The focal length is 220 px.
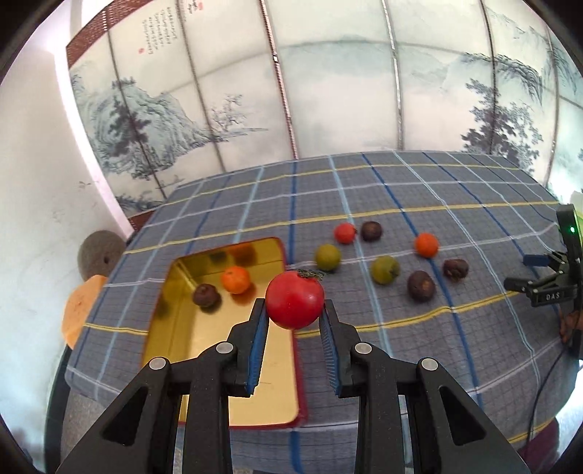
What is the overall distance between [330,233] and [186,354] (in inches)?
11.29

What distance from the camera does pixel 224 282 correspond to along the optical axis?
0.963 ft

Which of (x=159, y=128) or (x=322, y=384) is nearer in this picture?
(x=322, y=384)

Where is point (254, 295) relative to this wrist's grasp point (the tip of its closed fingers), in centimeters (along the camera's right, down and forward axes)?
(-5.1, 3.2, 17.1)

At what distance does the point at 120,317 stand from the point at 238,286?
0.255 metres

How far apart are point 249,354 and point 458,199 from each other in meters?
0.503

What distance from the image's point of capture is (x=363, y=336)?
0.228 metres

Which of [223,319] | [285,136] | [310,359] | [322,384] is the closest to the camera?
[322,384]

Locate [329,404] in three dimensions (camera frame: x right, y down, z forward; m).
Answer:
(0.036, 0.155, 0.179)

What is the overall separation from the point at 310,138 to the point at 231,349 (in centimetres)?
98.4

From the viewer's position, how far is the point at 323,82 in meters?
0.731

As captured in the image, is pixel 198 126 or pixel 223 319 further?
pixel 198 126

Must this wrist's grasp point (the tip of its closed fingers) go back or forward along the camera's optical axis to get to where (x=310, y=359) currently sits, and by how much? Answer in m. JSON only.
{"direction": "forward", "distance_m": 0.090}

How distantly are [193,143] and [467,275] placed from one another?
1.347 metres

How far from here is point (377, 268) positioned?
0.876ft

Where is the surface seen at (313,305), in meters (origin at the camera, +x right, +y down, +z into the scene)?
(0.011, 0.029, 0.108)

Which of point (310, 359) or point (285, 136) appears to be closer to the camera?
point (310, 359)

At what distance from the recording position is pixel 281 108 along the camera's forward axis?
0.830 metres

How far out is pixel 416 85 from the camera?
662 millimetres

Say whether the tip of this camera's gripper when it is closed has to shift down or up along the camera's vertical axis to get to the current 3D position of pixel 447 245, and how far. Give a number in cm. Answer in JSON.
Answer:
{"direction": "up", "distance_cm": 3.6}

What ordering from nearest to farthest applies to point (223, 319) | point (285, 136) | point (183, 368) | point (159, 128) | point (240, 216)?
1. point (183, 368)
2. point (223, 319)
3. point (240, 216)
4. point (285, 136)
5. point (159, 128)

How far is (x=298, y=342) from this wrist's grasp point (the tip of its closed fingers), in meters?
0.132

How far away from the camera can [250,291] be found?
30.8 cm

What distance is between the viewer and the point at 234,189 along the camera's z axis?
0.579 metres

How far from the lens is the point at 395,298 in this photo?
0.837 feet

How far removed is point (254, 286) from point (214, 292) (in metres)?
0.058

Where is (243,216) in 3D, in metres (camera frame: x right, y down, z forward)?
(-0.102, -0.064, 0.463)
